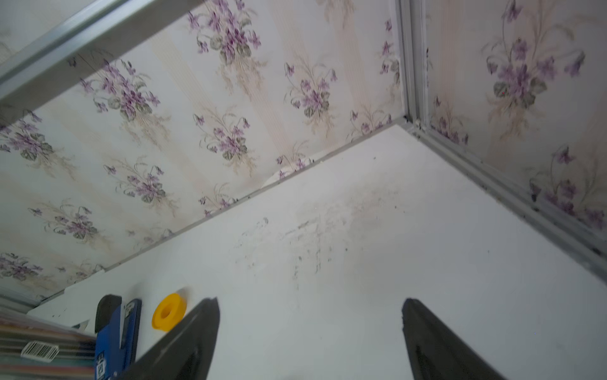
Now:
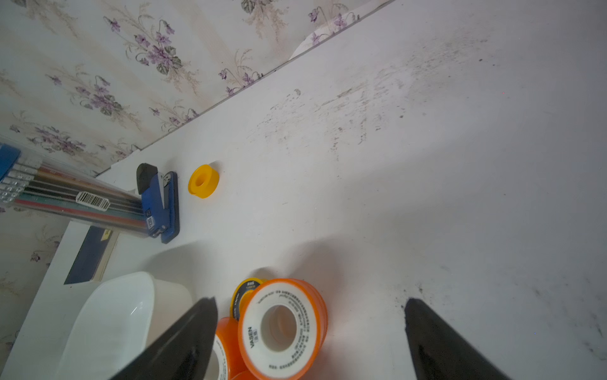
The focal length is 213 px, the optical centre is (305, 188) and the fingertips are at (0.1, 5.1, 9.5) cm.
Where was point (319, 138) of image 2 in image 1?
[282, 266]
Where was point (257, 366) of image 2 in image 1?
out of view
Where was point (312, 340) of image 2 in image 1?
out of view
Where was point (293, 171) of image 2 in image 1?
[259, 300]
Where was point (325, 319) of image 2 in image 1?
out of view
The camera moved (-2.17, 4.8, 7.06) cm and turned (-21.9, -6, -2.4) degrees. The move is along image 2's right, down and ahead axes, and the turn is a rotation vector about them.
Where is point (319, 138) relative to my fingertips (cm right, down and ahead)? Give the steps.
In image 1: (282, 266)
Lens distortion: small, but non-square pixels can throw off triangulation
Depth by eye ≈ 31.8 cm
Right of the camera ≈ 2.1 cm
Down from the camera ≈ -6.9 cm
From the fingertips = (right, down, depth) - fingertips = (2.1, -6.9, 31.8) - (0.1, 5.1, 9.5) = (2.0, -12.0, 22.3) cm
If I closed now, would that point be between the fingertips? no
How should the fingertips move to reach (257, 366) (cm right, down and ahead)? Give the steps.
In image 1: out of view, so can't triangulate
Depth by eye ≈ 17.3 cm
Right of the camera ≈ -3.9 cm
Down from the camera ≈ 13.5 cm
From the fingertips = (right, down, depth) - fingertips = (-3.9, 13.5, 17.3) - (0.1, 5.1, 9.5) = (-4.0, 8.4, 7.8) cm
If I closed now, would that point be between the fingertips? no
